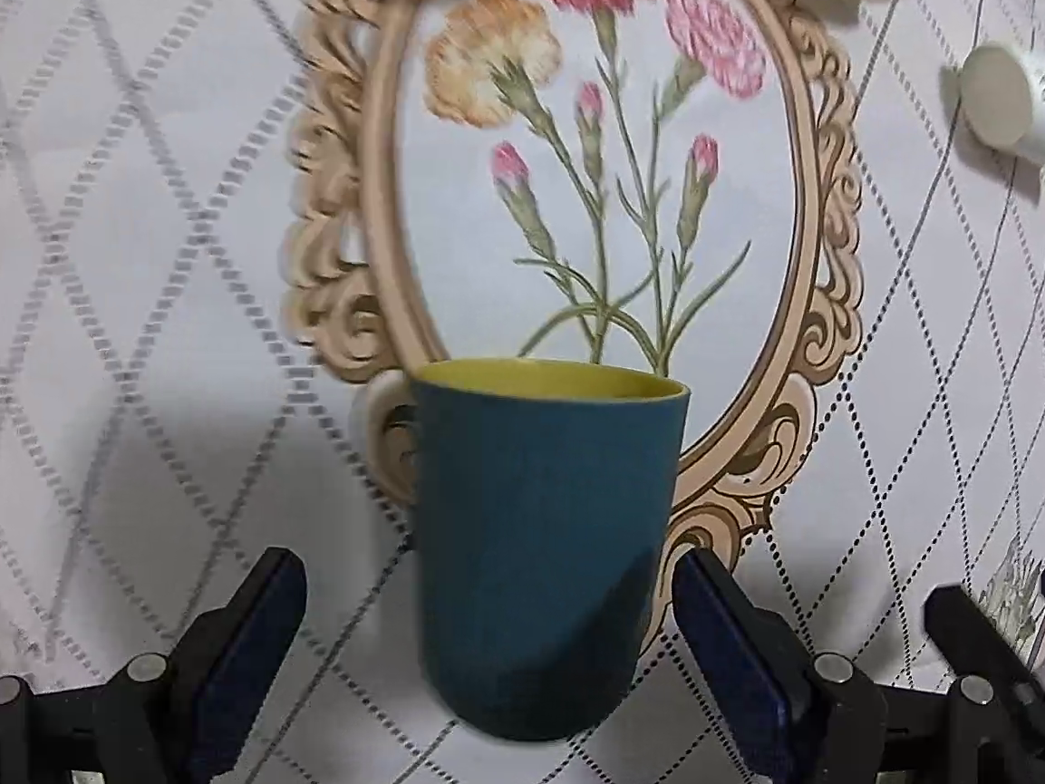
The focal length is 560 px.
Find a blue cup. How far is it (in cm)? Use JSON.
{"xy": [543, 547], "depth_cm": 12.0}
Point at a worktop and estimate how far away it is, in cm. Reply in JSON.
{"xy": [120, 294], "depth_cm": 17.0}
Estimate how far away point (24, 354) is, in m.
0.170
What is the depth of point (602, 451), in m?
0.115
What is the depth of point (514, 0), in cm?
16.2
